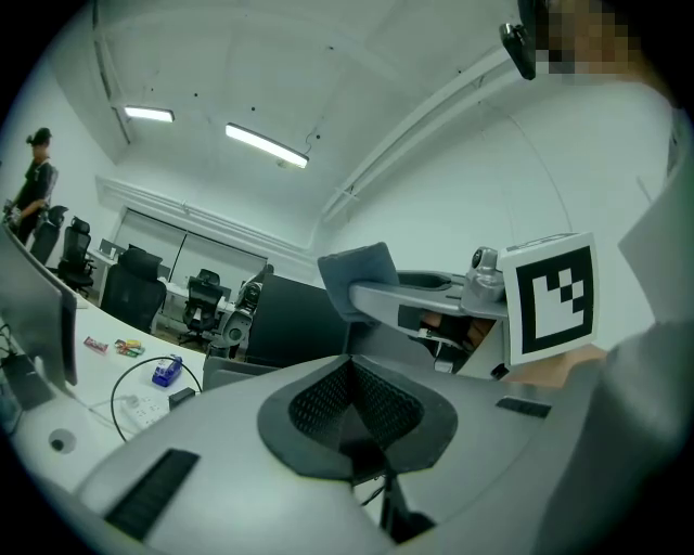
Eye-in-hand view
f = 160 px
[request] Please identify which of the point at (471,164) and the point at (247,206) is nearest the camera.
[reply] the point at (471,164)
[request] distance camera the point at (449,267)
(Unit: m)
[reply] approx. 1.02 meters
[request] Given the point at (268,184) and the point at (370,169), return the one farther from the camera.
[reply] the point at (268,184)
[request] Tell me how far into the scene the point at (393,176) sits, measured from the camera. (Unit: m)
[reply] approx. 2.09 meters
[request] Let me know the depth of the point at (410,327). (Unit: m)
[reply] approx. 0.12 meters
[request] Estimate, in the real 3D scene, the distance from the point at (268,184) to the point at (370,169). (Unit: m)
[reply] approx. 2.12 meters
